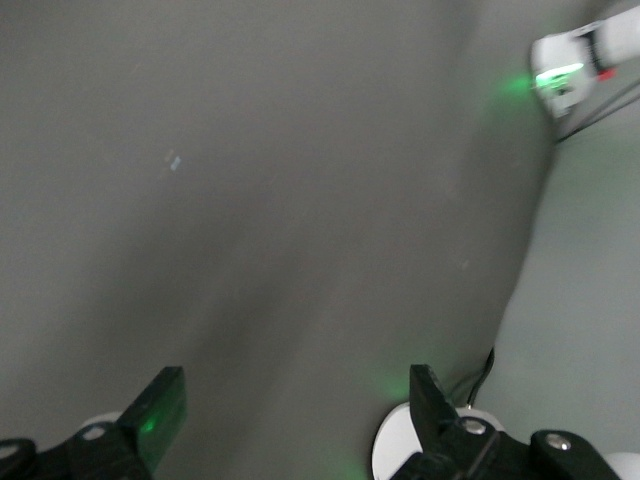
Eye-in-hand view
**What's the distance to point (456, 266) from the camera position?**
Roughly 30.2 inches.

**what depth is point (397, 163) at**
Point (397, 163) sits about 25.9 inches away.

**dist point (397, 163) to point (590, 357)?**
Straight line: 19.3 inches.

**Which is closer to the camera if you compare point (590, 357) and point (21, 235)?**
Point (21, 235) sits closer.

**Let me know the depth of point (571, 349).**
Looks like 28.3 inches.

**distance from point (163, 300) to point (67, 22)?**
They're about 11.3 inches apart.

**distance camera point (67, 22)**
It's about 14.5 inches away.

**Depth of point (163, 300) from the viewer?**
That's 16.8 inches.

